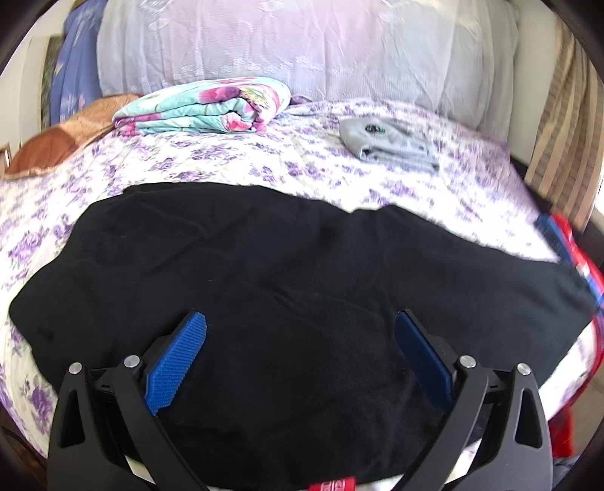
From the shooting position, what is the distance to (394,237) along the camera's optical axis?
0.197 meters

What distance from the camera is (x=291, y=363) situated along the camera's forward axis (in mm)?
106

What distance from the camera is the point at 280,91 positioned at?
0.592 meters

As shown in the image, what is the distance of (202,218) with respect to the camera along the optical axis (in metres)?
0.149

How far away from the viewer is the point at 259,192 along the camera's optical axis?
0.625ft

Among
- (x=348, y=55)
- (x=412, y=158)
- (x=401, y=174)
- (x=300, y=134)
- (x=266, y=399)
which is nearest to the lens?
(x=266, y=399)

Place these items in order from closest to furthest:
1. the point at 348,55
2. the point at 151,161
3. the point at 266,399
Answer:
the point at 266,399 → the point at 151,161 → the point at 348,55

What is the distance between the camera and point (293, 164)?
346 mm

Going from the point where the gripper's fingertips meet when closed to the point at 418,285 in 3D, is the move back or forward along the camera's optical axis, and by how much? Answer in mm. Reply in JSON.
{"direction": "forward", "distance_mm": 37}

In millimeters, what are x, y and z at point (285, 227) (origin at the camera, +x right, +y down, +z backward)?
(-11, -16, -175)

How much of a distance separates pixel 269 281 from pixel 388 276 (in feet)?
0.308

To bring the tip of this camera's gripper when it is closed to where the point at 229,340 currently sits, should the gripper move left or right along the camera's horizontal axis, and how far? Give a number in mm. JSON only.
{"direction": "left", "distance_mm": 36}

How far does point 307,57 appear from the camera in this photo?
63.1cm

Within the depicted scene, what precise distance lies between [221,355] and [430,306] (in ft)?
0.486

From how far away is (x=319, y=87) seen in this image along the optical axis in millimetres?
717

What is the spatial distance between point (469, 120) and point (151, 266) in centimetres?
114.3

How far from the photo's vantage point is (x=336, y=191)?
0.298 metres

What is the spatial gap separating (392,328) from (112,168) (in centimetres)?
40.9

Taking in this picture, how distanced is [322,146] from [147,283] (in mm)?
454

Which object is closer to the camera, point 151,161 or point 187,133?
point 151,161

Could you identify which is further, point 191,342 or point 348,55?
point 348,55

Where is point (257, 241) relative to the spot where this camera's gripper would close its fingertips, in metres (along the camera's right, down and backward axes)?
(-0.029, -0.039, -0.026)

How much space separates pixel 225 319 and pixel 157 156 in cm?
33.3

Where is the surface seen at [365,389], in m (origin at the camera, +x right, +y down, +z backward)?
(0.034, 0.072, -0.100)

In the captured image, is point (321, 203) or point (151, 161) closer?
point (321, 203)

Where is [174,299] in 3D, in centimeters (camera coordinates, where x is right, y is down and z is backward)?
(-6.5, 2.6, -10.6)

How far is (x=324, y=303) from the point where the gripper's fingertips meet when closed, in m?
0.017
